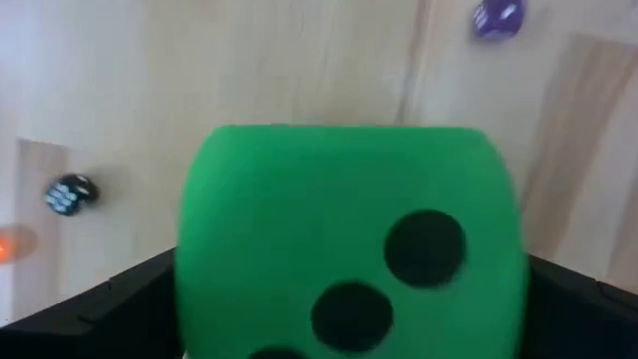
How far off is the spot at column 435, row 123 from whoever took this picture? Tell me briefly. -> Its depth is about 147 mm.
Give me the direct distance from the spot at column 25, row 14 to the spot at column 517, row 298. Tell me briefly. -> That's roughly 202 mm.
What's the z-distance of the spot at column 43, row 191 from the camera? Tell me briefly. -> That's 155 mm.
